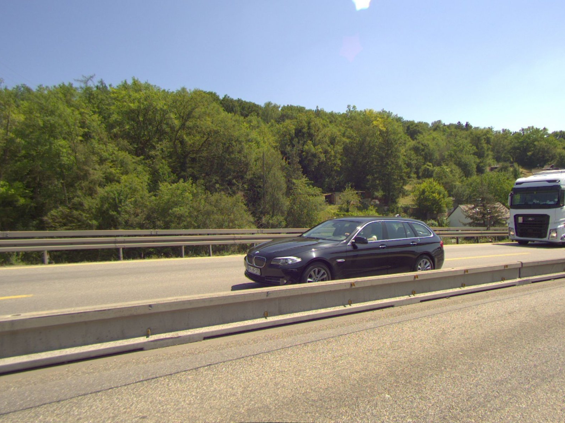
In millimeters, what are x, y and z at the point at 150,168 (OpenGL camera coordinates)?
(-23623, 7360, -61674)

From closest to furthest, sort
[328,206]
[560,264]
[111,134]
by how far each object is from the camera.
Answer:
1. [560,264]
2. [111,134]
3. [328,206]

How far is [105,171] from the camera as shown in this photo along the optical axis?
54737mm

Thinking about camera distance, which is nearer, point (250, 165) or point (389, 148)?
point (250, 165)

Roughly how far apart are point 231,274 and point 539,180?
64.0 ft

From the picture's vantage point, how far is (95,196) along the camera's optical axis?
43.5m

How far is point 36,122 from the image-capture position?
150ft

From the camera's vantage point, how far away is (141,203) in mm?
46142

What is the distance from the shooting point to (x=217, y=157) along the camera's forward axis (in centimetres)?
5768

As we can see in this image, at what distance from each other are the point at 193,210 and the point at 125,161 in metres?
15.6

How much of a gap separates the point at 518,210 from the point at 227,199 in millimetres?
33276

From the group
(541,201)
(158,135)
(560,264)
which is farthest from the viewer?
(158,135)

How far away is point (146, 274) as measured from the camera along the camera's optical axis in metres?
8.11

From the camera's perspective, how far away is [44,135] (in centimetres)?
4573

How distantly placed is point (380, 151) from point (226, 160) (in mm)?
38934

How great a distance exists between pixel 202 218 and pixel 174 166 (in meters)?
21.2

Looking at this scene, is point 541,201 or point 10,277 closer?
point 10,277

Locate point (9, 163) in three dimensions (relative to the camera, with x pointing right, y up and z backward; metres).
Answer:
(-37.03, 6.30, -46.30)

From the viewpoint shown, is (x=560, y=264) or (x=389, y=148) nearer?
(x=560, y=264)

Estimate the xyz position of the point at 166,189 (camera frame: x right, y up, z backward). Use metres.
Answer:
(-15.99, 2.96, -47.49)

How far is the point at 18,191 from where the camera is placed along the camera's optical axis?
151 feet

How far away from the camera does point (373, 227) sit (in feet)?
28.9

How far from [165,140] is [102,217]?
25.1 metres
